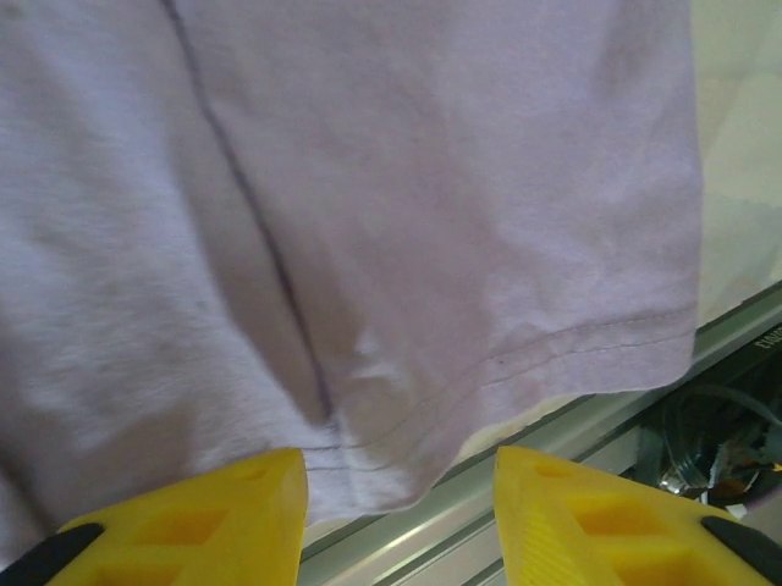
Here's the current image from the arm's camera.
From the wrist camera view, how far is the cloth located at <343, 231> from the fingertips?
48 millimetres
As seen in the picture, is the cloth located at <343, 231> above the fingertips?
yes
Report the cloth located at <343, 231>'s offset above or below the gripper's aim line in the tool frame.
up: 42 millimetres
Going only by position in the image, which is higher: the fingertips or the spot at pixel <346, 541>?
the fingertips
